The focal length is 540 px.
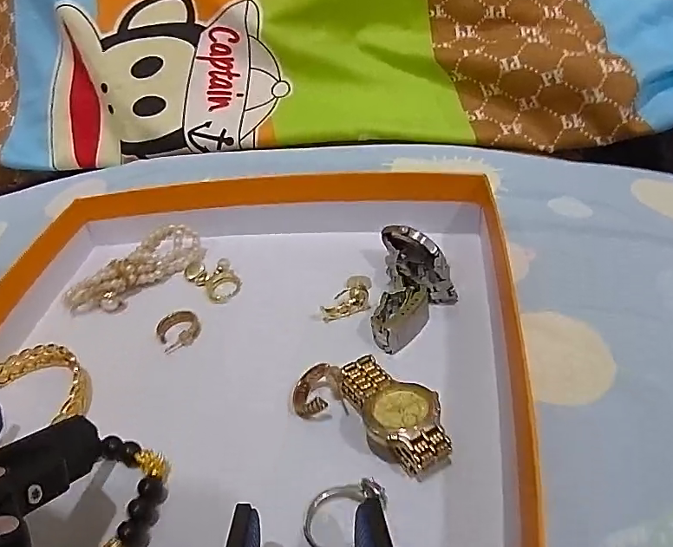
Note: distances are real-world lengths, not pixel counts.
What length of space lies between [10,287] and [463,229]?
208 millimetres

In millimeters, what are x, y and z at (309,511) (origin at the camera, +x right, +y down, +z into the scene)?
(-7, 65, 137)

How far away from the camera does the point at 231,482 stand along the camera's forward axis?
0.484ft

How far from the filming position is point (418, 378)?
0.175 m

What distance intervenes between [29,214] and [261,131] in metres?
0.183

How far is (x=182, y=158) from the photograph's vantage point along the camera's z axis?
37.1cm

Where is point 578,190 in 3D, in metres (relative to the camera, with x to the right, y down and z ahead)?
(0.135, -0.052, 0.282)

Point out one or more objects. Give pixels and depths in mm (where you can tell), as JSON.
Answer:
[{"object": "gold watch", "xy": [394, 414], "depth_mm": 150}, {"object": "orange-rimmed white tray", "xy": [519, 361], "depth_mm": 142}, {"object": "silver ring", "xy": [332, 517]}]

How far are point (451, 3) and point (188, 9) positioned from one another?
8.50 inches

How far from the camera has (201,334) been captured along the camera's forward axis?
0.673 ft

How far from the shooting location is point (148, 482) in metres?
0.144

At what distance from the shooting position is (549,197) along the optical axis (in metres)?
0.275

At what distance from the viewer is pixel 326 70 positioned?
424mm

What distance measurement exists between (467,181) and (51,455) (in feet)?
0.644

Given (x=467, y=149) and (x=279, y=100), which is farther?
(x=279, y=100)

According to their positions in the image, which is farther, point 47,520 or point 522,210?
point 522,210

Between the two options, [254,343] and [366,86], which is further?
[366,86]

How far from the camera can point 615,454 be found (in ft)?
0.465
